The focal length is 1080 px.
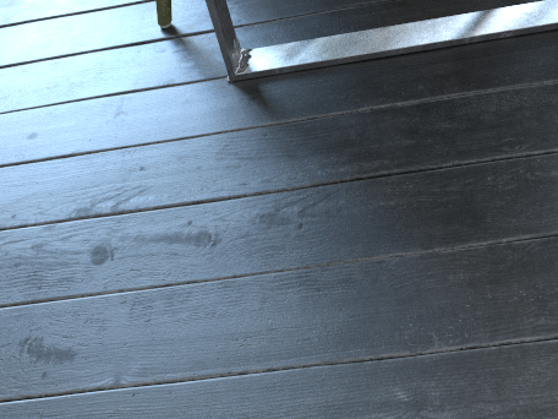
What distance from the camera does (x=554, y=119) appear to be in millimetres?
1523

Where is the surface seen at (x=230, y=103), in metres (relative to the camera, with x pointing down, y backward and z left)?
(-0.17, -1.77, 0.08)

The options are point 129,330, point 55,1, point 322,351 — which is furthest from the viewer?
point 55,1

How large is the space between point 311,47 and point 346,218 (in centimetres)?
47

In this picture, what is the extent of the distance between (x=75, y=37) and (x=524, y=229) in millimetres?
1093

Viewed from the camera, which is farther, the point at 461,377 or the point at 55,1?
the point at 55,1

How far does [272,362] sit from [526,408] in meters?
0.31

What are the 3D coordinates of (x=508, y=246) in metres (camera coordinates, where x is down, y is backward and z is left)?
(0.05, -1.34, -0.29)

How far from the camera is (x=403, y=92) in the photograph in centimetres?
167

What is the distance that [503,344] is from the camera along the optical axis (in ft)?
4.01

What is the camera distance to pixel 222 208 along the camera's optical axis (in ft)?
5.08

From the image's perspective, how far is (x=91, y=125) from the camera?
1.82 meters

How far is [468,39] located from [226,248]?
22.1 inches

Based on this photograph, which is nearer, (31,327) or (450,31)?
(31,327)

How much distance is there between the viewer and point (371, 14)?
1.89m

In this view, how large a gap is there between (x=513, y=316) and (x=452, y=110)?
17.5 inches

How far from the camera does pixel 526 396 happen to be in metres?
1.15

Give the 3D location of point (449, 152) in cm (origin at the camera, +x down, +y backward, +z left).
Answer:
(-8, -152, -24)

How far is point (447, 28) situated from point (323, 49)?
0.69 feet

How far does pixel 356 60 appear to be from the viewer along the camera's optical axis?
1.78 meters

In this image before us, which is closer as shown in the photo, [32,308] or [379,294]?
[379,294]

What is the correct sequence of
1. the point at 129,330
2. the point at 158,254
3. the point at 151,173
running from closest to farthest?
the point at 129,330 → the point at 158,254 → the point at 151,173

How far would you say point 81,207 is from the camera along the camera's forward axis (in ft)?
5.36
